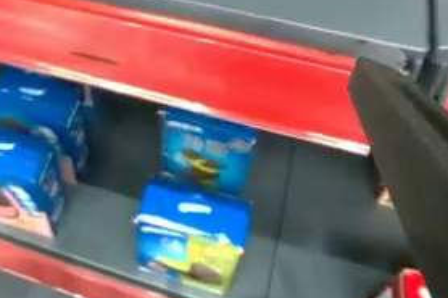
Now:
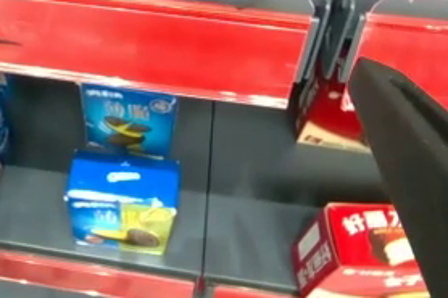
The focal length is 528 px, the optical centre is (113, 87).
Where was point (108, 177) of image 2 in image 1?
[179, 207]
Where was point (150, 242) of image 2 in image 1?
[213, 279]
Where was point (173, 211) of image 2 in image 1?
[239, 250]
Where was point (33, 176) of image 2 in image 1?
[106, 196]
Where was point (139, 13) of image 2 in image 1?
[233, 48]
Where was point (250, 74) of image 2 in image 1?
[334, 118]
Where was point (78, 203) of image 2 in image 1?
[146, 228]
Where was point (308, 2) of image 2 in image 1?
[400, 55]
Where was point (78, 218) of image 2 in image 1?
[144, 243]
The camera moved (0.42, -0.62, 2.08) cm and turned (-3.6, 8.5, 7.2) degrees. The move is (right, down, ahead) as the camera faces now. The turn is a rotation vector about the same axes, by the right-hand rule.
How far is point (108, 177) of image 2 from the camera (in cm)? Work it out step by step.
Same point in image 1: (179, 207)
Lens distortion: small
With the camera's turn undone = (179, 207) rotated by (3.6, -8.5, -7.2) degrees = (112, 168)
Parallax in y = 168 − 177 = -9 px, too small to triangulate
Depth ≈ 49.5 cm
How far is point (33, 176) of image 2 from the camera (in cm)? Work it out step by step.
Same point in image 1: (106, 196)
Lens distortion: small
With the camera's turn undone = (106, 196) rotated by (3.6, -8.5, -7.2) degrees = (39, 168)
Parallax in y = 168 − 176 = -8 px, too small to triangulate
Depth ≈ 62.9 cm
